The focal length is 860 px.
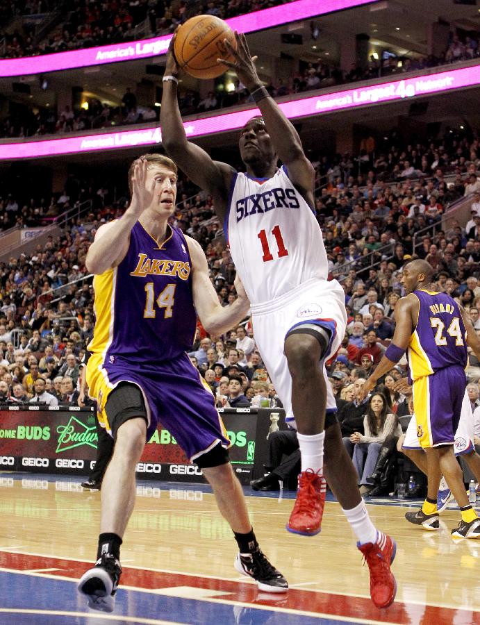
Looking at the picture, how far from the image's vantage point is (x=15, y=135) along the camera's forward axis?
110ft

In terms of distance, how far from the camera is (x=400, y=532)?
7.40 m

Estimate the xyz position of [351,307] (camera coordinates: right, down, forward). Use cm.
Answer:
(208, -8, 1605)

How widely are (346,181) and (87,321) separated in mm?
8912

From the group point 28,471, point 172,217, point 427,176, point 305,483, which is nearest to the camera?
point 305,483

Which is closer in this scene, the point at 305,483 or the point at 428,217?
the point at 305,483

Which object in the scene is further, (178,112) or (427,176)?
(427,176)

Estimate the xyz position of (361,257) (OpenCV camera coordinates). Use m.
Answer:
(2.57, -1.17, 18.22)

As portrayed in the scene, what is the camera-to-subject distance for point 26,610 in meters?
3.95

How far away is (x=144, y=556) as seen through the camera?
230 inches

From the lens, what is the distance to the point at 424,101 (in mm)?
25578

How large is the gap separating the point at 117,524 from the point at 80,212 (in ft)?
97.2

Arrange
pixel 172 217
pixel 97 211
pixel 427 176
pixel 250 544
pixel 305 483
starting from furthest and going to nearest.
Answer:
pixel 97 211, pixel 172 217, pixel 427 176, pixel 250 544, pixel 305 483

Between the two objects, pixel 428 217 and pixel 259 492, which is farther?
pixel 428 217

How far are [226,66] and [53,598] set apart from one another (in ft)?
9.45

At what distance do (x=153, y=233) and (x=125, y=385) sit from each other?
92 centimetres

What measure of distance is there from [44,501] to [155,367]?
19.8 feet

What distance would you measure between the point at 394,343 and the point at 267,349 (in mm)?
3460

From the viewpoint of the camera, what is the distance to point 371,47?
28.6m

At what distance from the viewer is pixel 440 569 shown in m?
5.45

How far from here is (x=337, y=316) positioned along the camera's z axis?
13.8ft

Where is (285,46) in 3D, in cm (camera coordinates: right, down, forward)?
(157, -910, 2939)

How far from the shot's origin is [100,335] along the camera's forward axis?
4.61 metres
